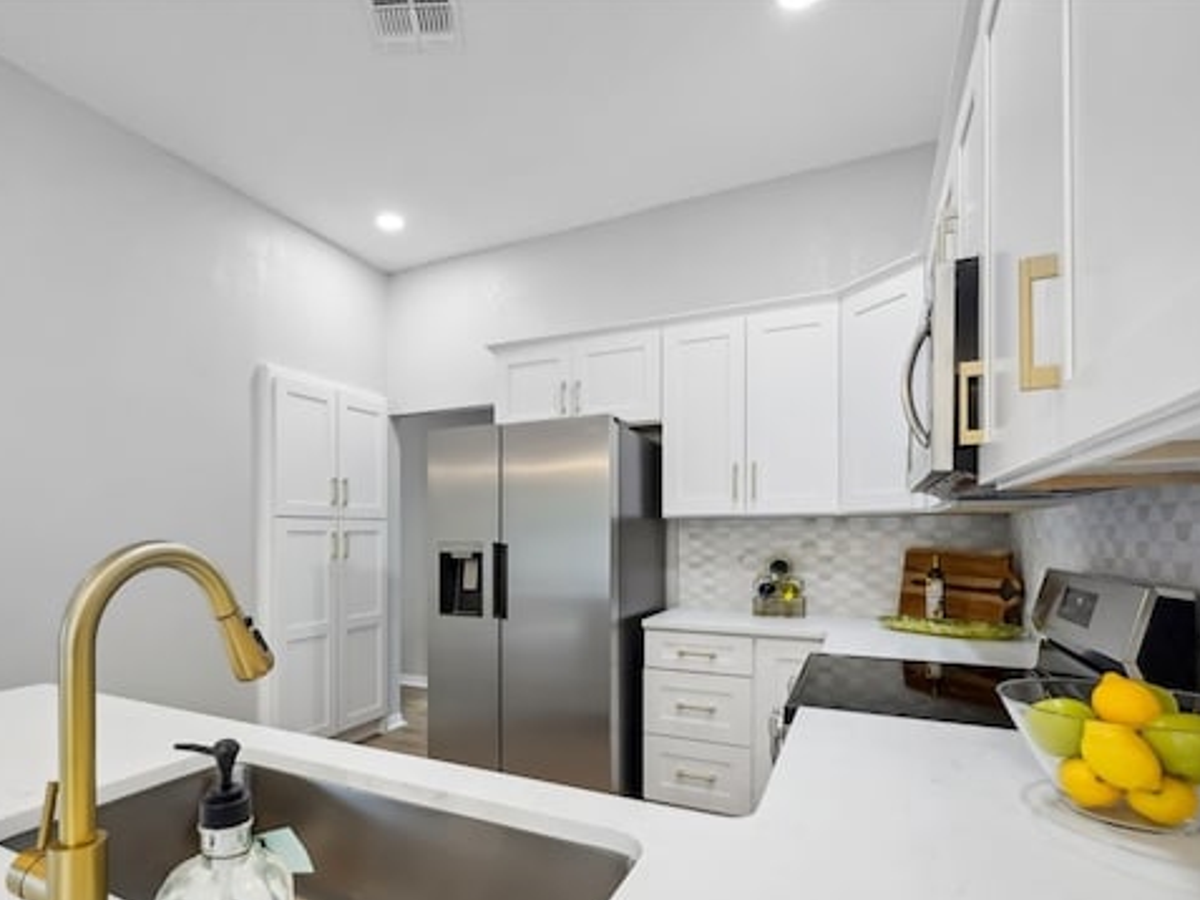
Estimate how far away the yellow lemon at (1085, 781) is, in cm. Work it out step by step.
Endpoints: (1061, 763), (1112, 807)
True size ≈ 8.1 cm
Size in the image = √((1112 - 1061)² + (807 - 763)²) = 67 px
Focal length ≈ 640 px
Depth = focal length · true size / size in the image = 640 · 8.1 / 67 = 77.4 cm
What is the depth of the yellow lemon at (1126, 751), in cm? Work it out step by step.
Endpoints: (1081, 758), (1158, 758)
True size ≈ 8.7 cm
Size in the image = 1158 - 1081 = 77 px
Depth = focal length · true size / size in the image = 640 · 8.7 / 77 = 72.3 cm
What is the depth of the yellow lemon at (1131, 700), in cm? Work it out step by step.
Endpoints: (1091, 694), (1164, 712)
True size ≈ 8.6 cm
Size in the image = √((1164 - 1091)² + (712 - 694)²) = 75 px
Depth = focal length · true size / size in the image = 640 · 8.6 / 75 = 73.4 cm
